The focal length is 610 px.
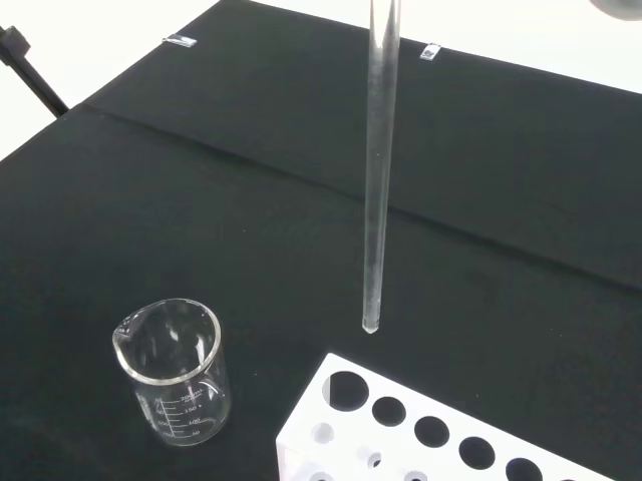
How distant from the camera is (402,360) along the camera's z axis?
1.702ft

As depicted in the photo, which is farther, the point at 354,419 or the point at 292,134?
the point at 292,134

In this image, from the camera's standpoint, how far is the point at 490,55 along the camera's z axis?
34.41 inches

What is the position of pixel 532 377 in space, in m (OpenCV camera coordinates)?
(0.172, 0.113, 0.509)

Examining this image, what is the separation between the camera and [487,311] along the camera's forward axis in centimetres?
55.5

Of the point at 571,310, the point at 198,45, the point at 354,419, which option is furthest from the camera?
the point at 198,45

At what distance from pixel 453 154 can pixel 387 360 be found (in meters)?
0.295

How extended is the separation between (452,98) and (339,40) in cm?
20.6

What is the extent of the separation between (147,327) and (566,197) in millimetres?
456

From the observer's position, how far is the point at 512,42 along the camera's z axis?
2.820 feet

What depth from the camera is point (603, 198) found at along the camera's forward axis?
2.163ft

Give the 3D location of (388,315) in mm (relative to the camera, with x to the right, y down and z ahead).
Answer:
(58, 67, 552)

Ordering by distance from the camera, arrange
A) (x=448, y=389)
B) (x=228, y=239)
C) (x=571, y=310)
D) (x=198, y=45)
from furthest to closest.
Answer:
1. (x=198, y=45)
2. (x=228, y=239)
3. (x=571, y=310)
4. (x=448, y=389)

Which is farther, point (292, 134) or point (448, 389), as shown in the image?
point (292, 134)

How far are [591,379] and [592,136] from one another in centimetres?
34.4

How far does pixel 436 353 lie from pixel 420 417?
5.57 inches

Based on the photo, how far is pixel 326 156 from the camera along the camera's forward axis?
0.707 metres

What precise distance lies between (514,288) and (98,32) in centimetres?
65.4

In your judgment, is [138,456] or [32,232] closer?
[138,456]

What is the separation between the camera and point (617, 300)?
565 millimetres

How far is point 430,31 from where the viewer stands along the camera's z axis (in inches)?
35.43

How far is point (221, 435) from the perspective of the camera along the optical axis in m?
0.472

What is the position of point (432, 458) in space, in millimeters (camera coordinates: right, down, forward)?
(65, 130, 369)
